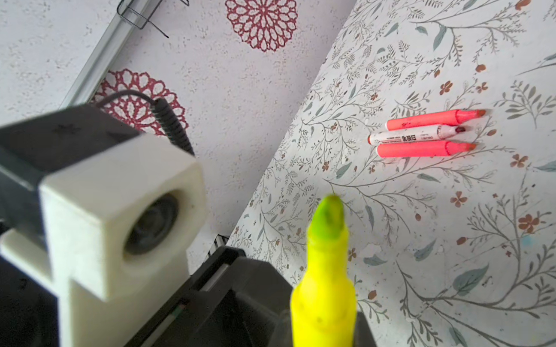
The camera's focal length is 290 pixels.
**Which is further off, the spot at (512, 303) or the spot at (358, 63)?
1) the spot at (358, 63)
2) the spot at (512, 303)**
1) the spot at (358, 63)

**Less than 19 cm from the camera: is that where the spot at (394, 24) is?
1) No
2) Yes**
1) No

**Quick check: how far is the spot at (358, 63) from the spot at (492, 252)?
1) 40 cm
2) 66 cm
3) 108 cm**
1) 40 cm

